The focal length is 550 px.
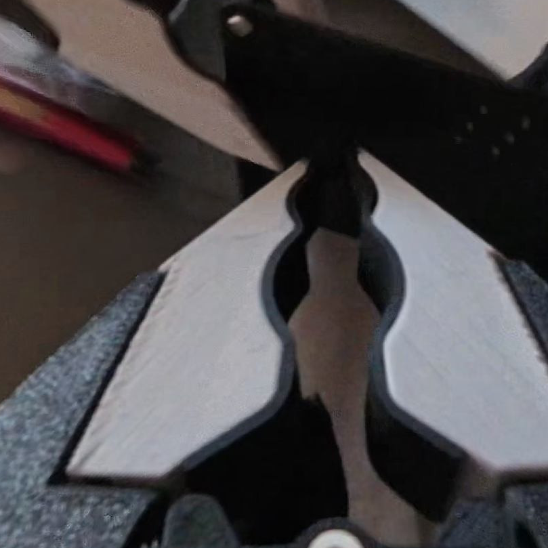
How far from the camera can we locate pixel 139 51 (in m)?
0.136

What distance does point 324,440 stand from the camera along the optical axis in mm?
203

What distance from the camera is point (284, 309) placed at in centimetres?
10.2

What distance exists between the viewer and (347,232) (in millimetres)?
212

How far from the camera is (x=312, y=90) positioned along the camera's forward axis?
12.9 centimetres

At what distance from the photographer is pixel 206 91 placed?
0.136 metres

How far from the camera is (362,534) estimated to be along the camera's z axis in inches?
2.32

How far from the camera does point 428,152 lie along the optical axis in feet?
0.451

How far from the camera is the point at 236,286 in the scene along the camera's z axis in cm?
9.3
